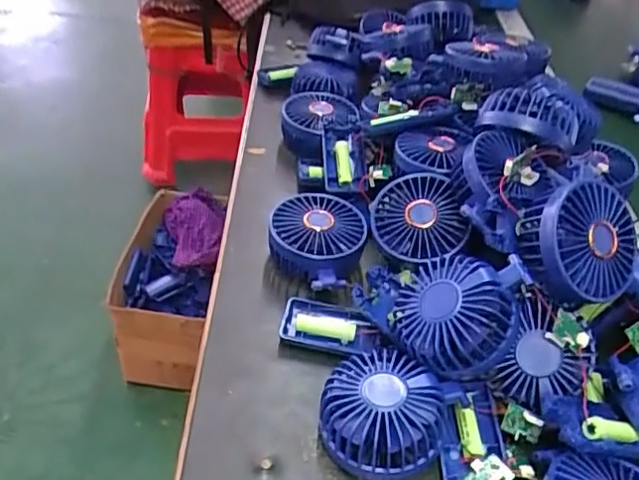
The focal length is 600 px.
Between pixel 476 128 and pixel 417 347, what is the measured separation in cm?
23.2

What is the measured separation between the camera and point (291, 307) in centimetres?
50.3

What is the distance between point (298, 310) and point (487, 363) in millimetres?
160

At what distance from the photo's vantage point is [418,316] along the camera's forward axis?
43.9cm

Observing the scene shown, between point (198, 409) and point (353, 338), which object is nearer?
point (198, 409)

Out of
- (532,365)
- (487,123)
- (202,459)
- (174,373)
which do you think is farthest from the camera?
(174,373)

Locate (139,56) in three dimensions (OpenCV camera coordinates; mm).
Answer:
(-456, -466, 1531)

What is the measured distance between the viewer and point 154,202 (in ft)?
4.376

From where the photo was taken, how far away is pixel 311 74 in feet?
2.553

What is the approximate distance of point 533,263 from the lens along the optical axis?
438 millimetres

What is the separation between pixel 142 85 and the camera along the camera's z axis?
1.577 metres

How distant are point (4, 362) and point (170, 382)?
0.374m

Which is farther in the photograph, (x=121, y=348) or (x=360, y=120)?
(x=121, y=348)

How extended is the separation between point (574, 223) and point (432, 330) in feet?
0.416

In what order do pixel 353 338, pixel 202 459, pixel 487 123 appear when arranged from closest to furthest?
pixel 202 459, pixel 353 338, pixel 487 123

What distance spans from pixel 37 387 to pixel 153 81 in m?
0.803

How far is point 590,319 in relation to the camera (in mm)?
512

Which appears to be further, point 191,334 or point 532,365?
point 191,334

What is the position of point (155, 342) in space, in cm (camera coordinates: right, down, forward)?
(-31.4, 19.6, 115.6)

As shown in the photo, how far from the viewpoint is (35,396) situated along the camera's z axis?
1.205 m

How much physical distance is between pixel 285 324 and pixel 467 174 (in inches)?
7.92

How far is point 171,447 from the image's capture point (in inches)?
44.79

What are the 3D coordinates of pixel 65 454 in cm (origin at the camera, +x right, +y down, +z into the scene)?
(-47.6, 40.3, 113.5)
